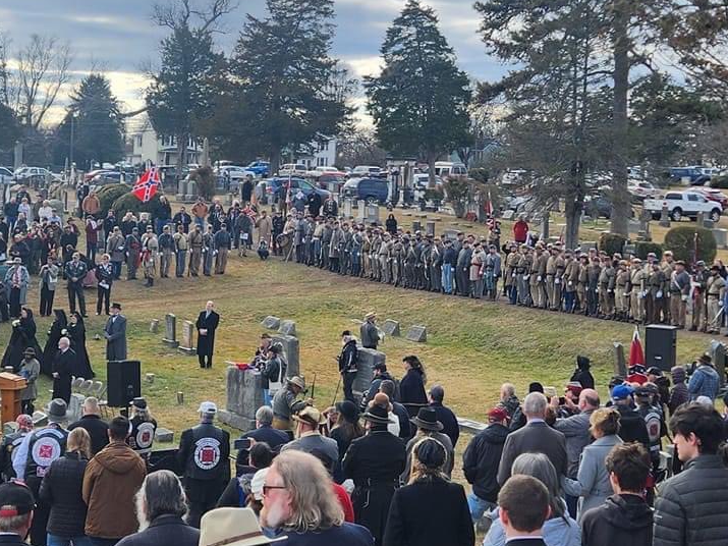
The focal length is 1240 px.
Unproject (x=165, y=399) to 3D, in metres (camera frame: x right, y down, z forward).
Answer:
(-3.89, 2.46, 24.31)

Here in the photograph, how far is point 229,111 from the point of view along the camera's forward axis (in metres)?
69.6

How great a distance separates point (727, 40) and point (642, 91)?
25.1m

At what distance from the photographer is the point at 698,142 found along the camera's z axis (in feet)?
139

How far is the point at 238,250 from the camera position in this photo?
45.3 m

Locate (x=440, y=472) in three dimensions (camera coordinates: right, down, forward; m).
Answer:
(0.46, 1.22, 7.77)

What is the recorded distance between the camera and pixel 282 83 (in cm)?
7020

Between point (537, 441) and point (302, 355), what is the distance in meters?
19.1

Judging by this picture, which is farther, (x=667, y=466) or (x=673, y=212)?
(x=673, y=212)

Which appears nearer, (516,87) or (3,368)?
(3,368)

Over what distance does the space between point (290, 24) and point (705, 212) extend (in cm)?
2710

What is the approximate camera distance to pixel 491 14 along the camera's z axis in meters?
46.4

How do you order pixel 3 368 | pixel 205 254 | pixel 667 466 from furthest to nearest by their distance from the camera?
1. pixel 205 254
2. pixel 3 368
3. pixel 667 466

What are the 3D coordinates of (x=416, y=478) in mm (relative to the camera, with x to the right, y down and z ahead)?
(323, 1268, 7837)

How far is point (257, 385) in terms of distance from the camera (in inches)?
860

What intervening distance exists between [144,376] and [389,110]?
138 feet

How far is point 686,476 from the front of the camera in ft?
20.5

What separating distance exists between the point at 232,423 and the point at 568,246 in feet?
73.6

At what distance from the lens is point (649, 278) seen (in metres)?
30.0

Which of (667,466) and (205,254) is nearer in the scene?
(667,466)

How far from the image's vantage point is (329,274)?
40.5 meters

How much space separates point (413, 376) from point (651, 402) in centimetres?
360

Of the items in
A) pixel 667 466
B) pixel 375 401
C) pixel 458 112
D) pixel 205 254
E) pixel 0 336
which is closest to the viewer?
pixel 375 401
